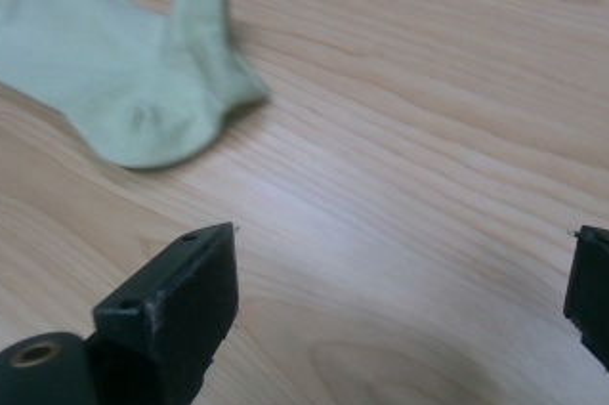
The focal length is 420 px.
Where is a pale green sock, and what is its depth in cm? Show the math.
Pixel: (142, 73)
Edge pixels: (8, 84), (262, 84)
Size in the image = 262 - 8 = 254 px
True size ≈ 11.7 cm
Depth = focal length × true size / size in the image = 420 × 11.7 / 254 = 19.3 cm
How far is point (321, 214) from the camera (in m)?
0.156
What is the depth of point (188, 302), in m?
0.074
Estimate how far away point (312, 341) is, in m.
0.132
